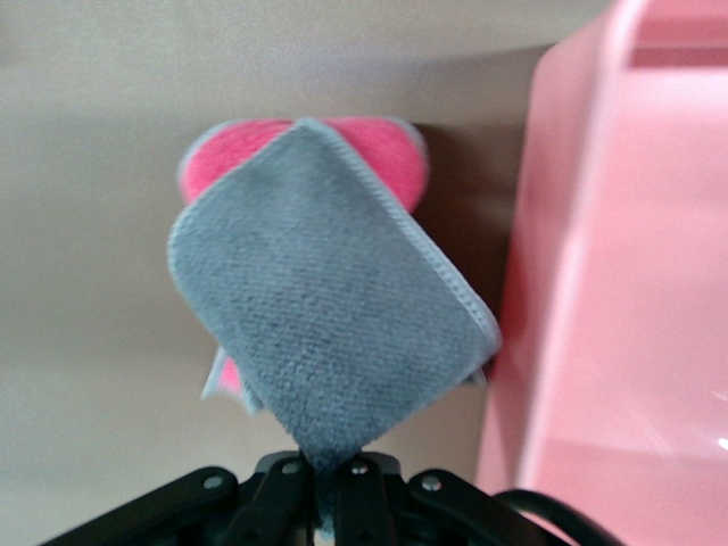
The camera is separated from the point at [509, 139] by 18 centimeters.
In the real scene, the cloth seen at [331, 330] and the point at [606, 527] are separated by 26 centimeters, point to point.
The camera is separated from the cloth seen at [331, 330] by 11 centimeters.
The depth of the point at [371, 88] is 18 centimeters.
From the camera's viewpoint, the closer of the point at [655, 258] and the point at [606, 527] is the point at [655, 258].
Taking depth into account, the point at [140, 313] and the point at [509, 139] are 21 centimeters apart.
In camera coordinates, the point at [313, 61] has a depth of 18 centimeters.
